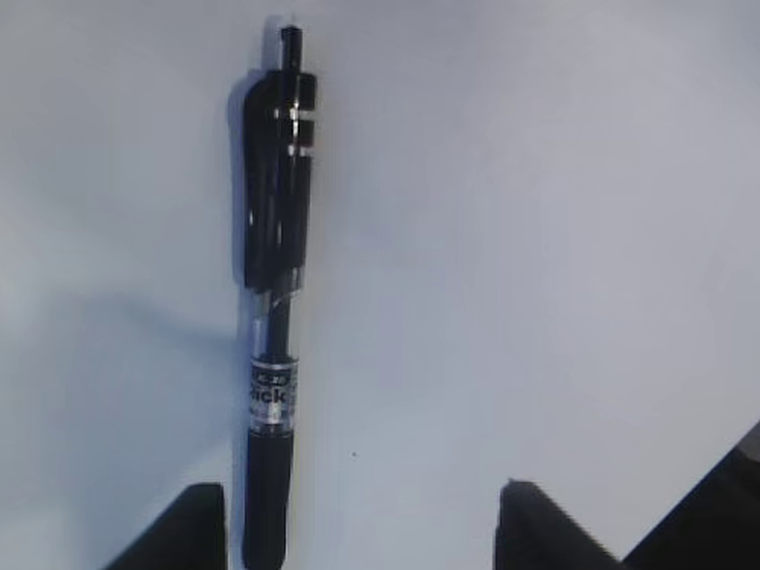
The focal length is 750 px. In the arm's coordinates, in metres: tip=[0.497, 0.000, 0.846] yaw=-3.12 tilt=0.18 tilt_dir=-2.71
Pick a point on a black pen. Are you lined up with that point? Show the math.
Black pen: pixel (278, 105)
Going straight down, the gripper lands at: (312, 379)
Gap right in the image ≈ -0.008 m
Gap up in the image ≈ 0.067 m
Image right, in the arm's axes = (cos(yaw), sin(yaw)) = (cos(-3.12), sin(-3.12)) = (-1.000, -0.022)
Image up, in the arm's axes = (-sin(yaw), cos(yaw)) = (0.022, -1.000)
Move = gap right × image right + gap up × image up = -0.008 × (-1.000, -0.022) + 0.067 × (0.022, -1.000) = (0.009, -0.067) m
Goal = tip + move = (0.497, 0.000) + (0.009, -0.067) = (0.506, -0.067) m
Length of the move = √(0.009² + (-0.067)²) = 0.068 m
Lined up (within 0.02 m)? 0.068 ≥ 0.02, so no
